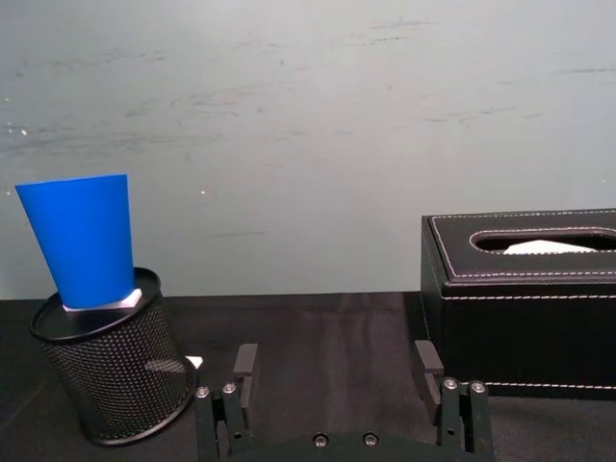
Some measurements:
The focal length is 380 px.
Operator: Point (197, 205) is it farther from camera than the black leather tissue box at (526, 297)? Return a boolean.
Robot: true
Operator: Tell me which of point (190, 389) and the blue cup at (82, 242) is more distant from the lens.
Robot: point (190, 389)
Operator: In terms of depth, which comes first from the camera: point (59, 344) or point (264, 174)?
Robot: point (59, 344)
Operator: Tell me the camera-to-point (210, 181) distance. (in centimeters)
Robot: 70.4 cm
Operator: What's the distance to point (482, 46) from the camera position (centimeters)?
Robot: 57.6 cm
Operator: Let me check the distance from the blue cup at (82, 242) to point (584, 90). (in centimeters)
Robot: 71.1 cm
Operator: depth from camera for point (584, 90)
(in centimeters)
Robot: 58.8 cm
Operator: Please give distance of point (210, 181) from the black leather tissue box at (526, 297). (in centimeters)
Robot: 58.0 cm
